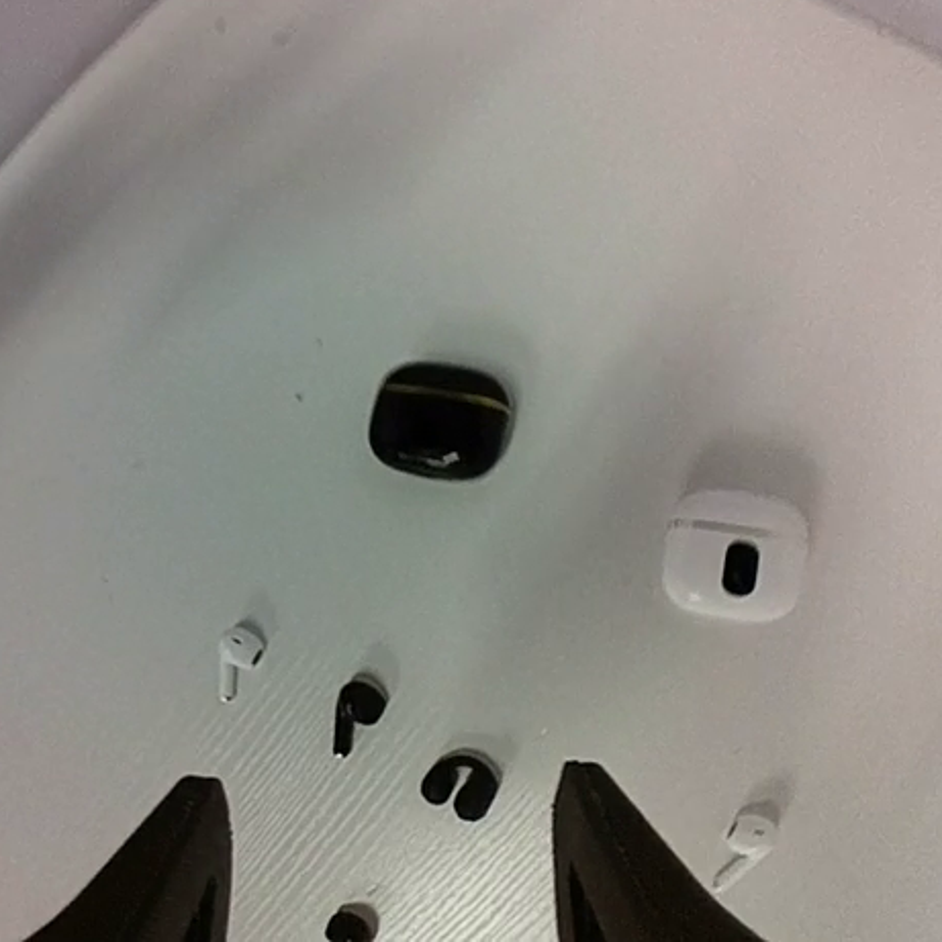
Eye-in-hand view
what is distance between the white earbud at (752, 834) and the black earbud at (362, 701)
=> about 15.6 cm
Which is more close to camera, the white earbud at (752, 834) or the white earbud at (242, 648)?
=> the white earbud at (752, 834)
